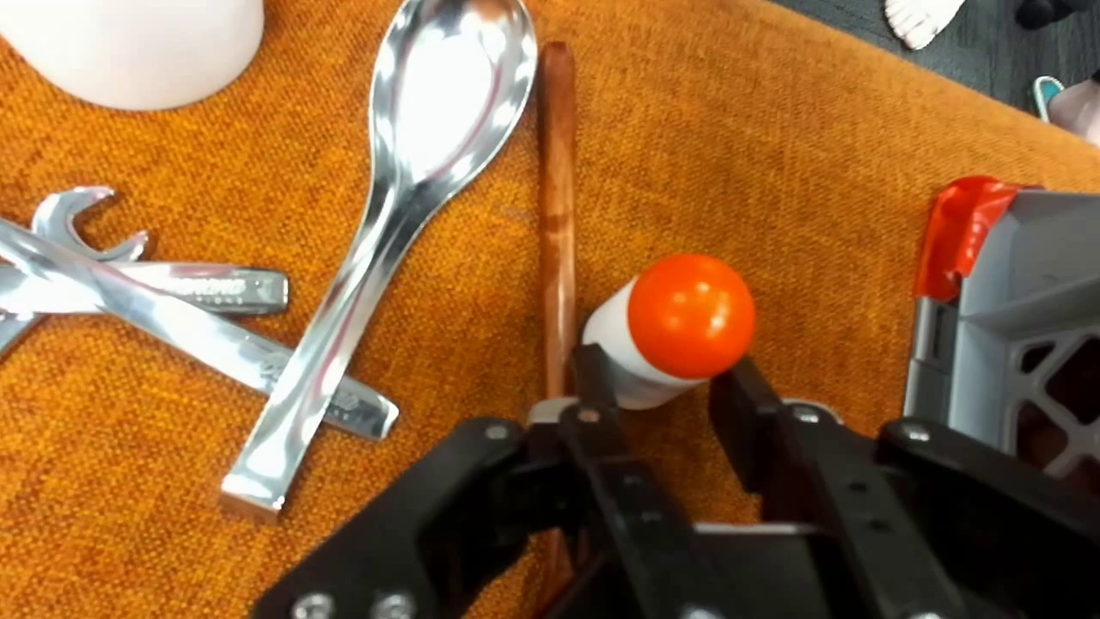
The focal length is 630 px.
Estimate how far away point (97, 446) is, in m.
0.159
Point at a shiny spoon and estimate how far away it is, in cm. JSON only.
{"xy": [452, 80], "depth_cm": 18.3}
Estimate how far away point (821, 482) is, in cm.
9.8
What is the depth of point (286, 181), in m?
0.188
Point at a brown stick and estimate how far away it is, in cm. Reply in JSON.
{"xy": [555, 58], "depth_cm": 20.2}
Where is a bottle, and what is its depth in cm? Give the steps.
Pixel: (674, 325)
Edge pixels: (611, 362), (745, 285)
Apparent span = √((745 − 611)² + (362 − 285)²) = 155 px
Physical span ≈ 3.6 cm
Distance = focal length × physical span / apparent span = 630 × 3.6 / 155 = 14.6 cm
